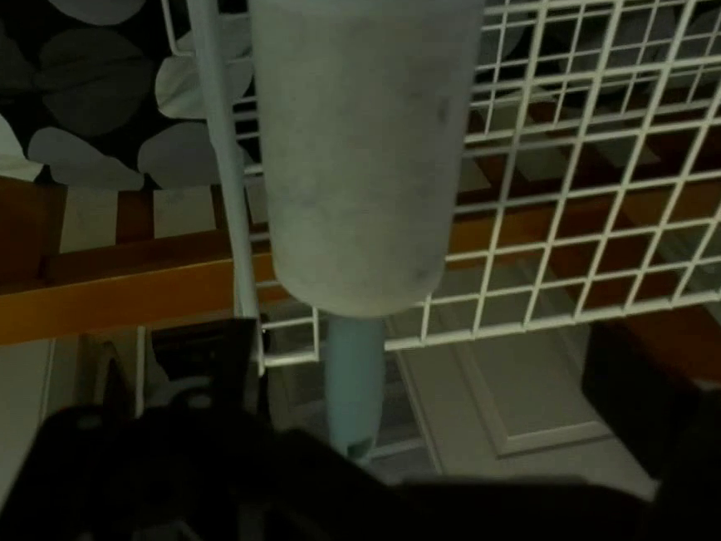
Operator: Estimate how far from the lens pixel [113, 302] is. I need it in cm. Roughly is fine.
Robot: 55 cm
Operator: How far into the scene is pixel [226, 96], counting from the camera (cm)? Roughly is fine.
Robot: 20 cm
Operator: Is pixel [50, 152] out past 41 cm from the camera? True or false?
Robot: true
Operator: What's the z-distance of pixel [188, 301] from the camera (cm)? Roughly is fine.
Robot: 57 cm
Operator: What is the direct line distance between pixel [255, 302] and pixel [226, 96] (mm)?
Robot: 79 mm
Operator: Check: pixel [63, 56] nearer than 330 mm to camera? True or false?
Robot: false
